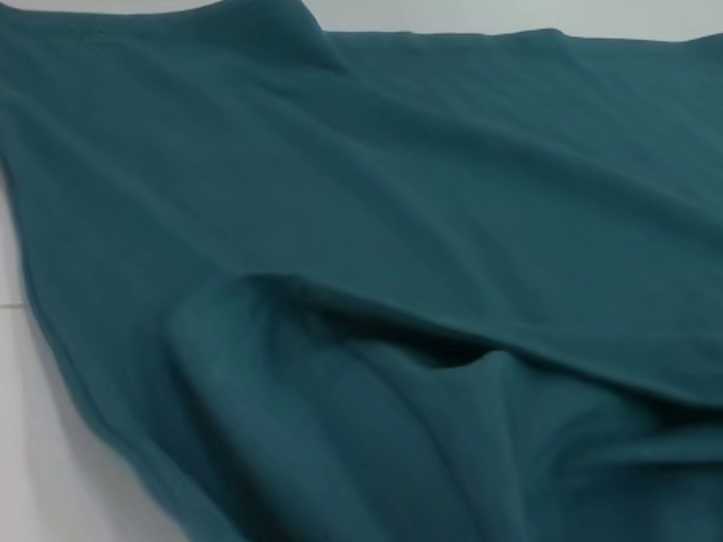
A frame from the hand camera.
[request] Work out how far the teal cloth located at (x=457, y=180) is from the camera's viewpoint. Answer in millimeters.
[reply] About 436mm
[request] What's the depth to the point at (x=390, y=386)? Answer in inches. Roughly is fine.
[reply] About 12in
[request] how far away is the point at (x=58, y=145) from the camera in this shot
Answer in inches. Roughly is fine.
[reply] About 15in
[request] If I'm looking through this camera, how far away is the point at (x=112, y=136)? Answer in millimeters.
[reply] About 396mm
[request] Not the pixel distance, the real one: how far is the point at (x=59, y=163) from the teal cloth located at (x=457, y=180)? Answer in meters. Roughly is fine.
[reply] About 0.17m
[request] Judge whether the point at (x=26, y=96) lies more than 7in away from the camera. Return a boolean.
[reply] True
